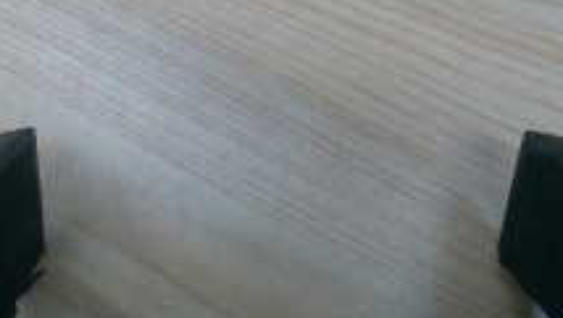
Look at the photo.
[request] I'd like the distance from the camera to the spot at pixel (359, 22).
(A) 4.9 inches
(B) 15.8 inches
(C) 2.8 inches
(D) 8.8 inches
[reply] (A) 4.9 inches
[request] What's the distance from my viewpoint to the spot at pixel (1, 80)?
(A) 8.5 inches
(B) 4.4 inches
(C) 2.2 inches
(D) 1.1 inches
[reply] (B) 4.4 inches
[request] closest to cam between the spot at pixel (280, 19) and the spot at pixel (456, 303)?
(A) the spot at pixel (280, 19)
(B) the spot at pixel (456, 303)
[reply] (B) the spot at pixel (456, 303)
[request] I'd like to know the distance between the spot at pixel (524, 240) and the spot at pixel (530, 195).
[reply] 0.3 inches
